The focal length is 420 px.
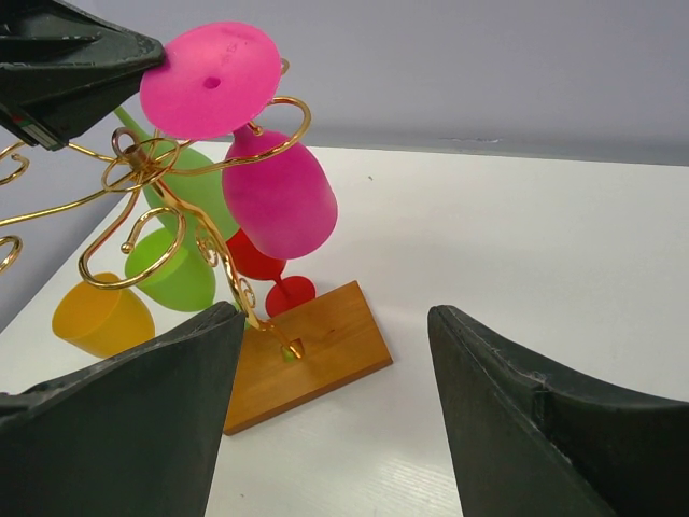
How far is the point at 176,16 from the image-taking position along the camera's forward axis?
740mm

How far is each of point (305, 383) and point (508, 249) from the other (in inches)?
11.98

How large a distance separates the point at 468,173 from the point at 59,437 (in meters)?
0.65

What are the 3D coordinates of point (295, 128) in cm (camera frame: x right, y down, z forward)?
(-9.2, -25.3, 84.5)

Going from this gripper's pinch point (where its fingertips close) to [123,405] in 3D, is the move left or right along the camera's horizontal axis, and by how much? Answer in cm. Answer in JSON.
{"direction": "left", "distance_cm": 3.3}

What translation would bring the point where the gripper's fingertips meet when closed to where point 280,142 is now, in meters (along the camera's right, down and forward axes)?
(-0.036, -0.089, 0.116)

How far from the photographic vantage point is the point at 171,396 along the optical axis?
8.8cm

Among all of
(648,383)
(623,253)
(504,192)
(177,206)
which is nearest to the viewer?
(177,206)

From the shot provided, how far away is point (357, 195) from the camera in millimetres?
681

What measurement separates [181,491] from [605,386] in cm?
9.0

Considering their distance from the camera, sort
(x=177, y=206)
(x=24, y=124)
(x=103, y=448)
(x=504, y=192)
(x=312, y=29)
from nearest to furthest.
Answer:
(x=103, y=448)
(x=24, y=124)
(x=177, y=206)
(x=504, y=192)
(x=312, y=29)

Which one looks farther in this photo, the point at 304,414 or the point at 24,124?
the point at 304,414

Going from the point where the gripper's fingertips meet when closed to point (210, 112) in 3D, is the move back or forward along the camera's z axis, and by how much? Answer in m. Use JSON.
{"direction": "forward", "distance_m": 0.053}

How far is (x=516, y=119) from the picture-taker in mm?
627

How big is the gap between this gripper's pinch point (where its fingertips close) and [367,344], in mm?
356

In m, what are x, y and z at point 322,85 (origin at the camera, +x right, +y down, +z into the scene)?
(-0.033, -0.295, 0.732)

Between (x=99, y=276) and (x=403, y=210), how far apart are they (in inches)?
16.08

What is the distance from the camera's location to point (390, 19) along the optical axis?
58.5 cm

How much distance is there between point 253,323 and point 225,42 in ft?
0.88

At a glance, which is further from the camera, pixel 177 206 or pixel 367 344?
pixel 367 344

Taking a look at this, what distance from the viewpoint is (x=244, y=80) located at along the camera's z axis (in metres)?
0.21

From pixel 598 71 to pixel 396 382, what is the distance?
458mm

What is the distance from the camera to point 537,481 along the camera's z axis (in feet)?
0.23

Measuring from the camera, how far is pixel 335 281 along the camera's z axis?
1.924 feet

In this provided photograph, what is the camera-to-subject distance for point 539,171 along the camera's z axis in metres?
0.61

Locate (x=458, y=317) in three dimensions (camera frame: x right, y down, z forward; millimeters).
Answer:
(34, 18, 123)

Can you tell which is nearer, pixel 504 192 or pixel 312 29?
pixel 504 192
